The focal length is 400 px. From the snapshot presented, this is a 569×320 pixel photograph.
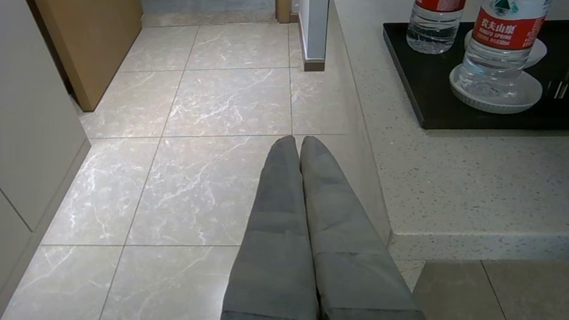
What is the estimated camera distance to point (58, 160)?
4.930 ft

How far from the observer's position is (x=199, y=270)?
1304mm

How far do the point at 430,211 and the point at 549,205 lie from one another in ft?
0.360

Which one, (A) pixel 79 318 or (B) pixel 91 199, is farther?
(B) pixel 91 199

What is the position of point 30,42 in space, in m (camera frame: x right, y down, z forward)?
(-0.888, -0.412, 1.344)

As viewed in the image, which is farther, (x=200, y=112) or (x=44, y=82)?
(x=200, y=112)

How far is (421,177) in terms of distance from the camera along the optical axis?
1.316 ft

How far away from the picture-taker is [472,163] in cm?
41.6

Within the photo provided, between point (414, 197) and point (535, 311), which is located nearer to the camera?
point (414, 197)

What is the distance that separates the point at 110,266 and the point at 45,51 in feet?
2.761

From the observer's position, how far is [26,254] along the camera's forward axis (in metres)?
1.280

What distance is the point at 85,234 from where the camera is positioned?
1.395 metres

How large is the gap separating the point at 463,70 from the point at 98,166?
1582 millimetres

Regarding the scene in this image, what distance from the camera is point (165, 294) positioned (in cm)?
123.1

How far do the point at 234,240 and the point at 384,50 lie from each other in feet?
3.189

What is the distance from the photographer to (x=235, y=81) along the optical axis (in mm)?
2265

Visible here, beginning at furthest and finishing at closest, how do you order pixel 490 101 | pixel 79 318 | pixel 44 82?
1. pixel 44 82
2. pixel 79 318
3. pixel 490 101

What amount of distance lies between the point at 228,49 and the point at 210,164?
3.731 feet

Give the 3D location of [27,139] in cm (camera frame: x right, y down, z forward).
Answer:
(-88.1, -6.9, 131.2)

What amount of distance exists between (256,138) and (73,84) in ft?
3.104

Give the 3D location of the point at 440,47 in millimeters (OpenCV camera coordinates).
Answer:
(217, -158, 570)

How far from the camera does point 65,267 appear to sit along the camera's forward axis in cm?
128.8

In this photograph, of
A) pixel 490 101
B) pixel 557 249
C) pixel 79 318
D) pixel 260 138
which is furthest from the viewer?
pixel 260 138
